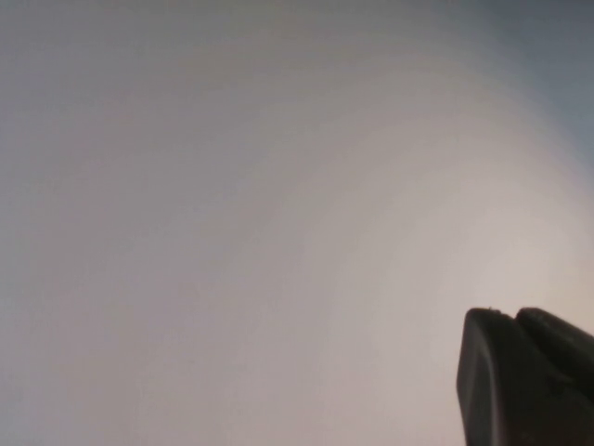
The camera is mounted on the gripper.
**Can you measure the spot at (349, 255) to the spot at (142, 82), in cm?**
30.9 cm

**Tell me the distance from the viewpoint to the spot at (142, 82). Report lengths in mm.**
625 mm

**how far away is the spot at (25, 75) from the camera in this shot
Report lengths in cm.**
57.2 cm

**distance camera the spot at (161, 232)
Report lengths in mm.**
586 mm

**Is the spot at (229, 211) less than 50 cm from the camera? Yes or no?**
No

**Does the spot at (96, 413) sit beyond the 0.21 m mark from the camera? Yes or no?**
Yes

